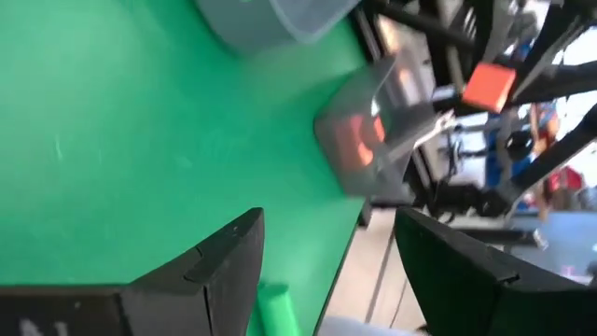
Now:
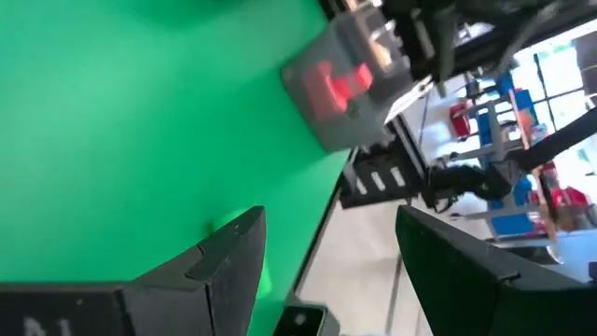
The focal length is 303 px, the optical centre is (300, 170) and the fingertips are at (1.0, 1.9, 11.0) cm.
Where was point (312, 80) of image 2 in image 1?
[342, 134]
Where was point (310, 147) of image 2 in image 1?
[333, 192]
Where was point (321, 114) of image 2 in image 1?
[347, 165]
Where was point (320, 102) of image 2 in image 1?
[347, 153]
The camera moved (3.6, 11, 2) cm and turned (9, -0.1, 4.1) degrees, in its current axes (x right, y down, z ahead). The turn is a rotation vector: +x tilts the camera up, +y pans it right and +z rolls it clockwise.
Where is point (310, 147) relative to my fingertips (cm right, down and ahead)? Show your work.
Same point in image 1: (333, 192)
Lens distortion: small
Without the rotation = (333, 192) rotated by (-9, 0.1, -4.1) degrees = (338, 238)
Disparity in y = 238 − 147 = 91 px
Pixels from centre = 238 − 170 = 68 px
Depth = (focal length × move down − pixels from centre × move ahead) / disparity = (303 × 11 − 68 × 2) / 91 = (3333 − 136) / 91 = 3197 / 91 = 35.1 cm
Right of the camera = (x − centre x) × depth / focal length = (310 − 300) × 35.1 / 303 = 1.2 cm
Down from the camera = (y − centre y) × depth / focal length = (147 − 170) × 35.1 / 303 = -2.7 cm
Offset = (right, down, depth) − fingertips = (1.2, -2.7, 35.1) − (1.0, 1.9, 11.0) = (0.2, -4.6, 24.1) cm
Between the fingers? no
